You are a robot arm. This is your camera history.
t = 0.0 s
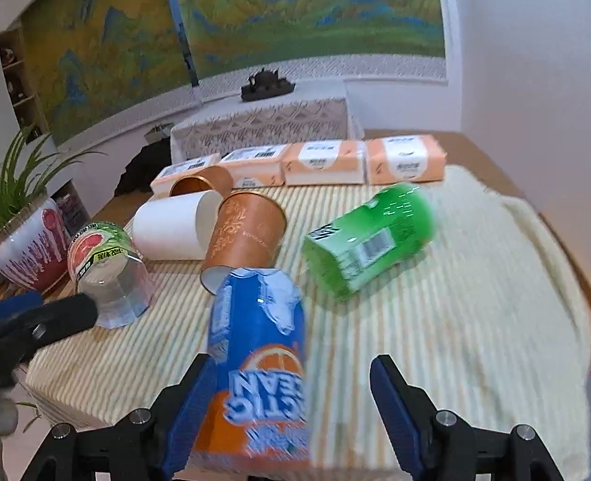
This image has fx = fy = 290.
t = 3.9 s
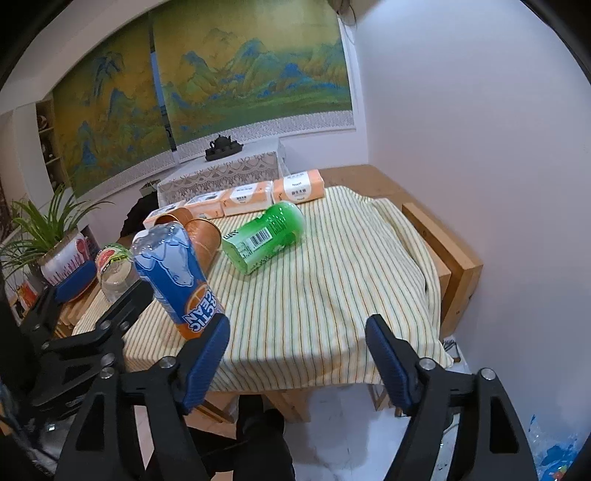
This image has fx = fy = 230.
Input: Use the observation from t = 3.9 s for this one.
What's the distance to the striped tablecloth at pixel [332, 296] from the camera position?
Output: About 26.1 centimetres from the camera.
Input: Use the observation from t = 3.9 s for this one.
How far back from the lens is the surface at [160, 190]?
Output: About 110.3 centimetres.
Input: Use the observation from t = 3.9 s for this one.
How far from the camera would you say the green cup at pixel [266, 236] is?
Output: Looks like 31.1 centimetres.
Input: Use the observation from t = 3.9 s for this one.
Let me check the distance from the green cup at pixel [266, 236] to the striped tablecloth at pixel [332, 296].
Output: It's about 12.1 centimetres.
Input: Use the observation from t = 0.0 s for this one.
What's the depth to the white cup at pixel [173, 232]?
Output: Estimated at 27.6 centimetres.
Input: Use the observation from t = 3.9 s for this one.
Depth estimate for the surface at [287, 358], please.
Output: Looks like 21.2 centimetres.
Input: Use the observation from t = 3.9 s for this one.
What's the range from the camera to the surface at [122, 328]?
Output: Roughly 10.2 centimetres.
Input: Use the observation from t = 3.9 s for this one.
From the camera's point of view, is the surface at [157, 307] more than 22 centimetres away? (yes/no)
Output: yes
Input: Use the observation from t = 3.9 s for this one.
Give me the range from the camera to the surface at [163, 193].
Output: I'd say 111.7 centimetres.
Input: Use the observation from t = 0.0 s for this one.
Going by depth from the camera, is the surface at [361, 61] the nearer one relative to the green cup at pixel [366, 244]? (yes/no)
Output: no
